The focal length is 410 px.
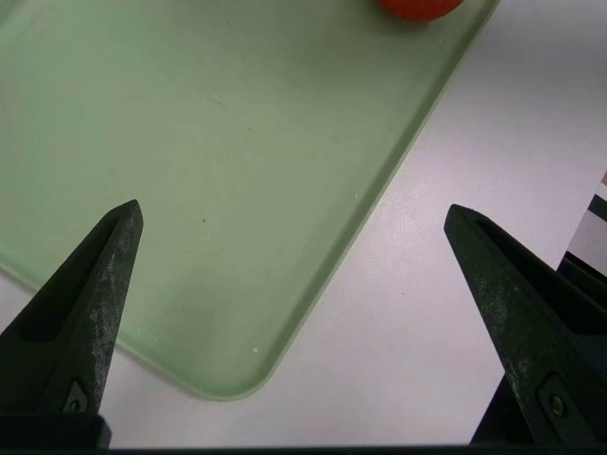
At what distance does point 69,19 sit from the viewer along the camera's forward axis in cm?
25.2

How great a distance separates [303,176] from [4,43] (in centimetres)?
21.0

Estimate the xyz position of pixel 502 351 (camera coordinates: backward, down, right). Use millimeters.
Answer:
(-101, 29, 47)

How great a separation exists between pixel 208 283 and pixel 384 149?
0.492ft

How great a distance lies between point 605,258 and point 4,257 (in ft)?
1.677

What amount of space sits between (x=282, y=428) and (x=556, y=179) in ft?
0.866

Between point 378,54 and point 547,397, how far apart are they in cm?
26.4

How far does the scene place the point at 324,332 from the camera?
26.5cm

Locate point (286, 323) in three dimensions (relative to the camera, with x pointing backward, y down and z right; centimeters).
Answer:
(-25.9, 6.1, -1.2)

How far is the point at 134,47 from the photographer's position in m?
0.259

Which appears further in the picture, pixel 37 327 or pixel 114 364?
pixel 114 364

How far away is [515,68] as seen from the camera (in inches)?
12.73

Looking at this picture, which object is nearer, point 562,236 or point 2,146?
point 2,146

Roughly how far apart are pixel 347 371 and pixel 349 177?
0.128 m

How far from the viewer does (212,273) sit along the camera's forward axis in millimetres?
252

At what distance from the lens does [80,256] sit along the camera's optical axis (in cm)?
8.9

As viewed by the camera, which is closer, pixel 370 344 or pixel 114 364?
pixel 114 364

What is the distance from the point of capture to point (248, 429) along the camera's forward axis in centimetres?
24.7

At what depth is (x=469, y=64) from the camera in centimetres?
31.5

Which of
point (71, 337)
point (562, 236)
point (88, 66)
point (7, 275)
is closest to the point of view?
point (71, 337)

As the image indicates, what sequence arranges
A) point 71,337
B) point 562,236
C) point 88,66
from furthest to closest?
point 562,236 > point 88,66 > point 71,337

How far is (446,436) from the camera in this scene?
276 mm

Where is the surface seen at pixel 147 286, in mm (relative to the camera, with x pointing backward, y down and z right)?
(-242, 36, -96)
